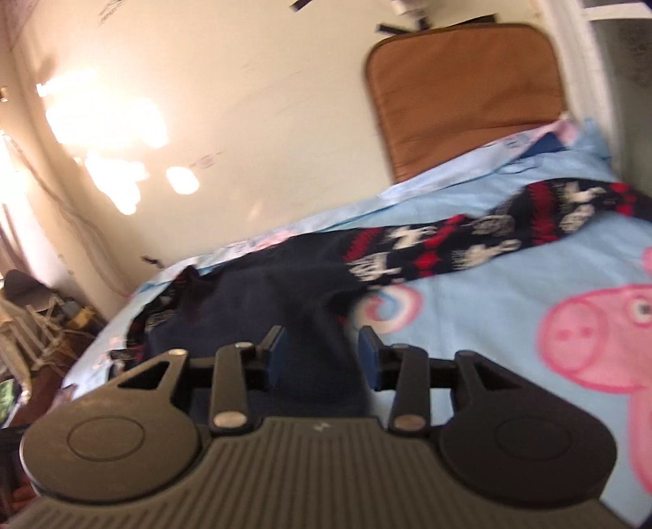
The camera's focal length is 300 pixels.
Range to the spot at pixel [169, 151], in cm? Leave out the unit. 55.4
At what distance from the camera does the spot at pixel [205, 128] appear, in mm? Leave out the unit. 515
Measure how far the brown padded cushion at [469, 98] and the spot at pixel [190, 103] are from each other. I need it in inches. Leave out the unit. 19.5
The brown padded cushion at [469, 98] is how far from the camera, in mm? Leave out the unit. 388
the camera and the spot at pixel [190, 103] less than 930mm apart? Yes.
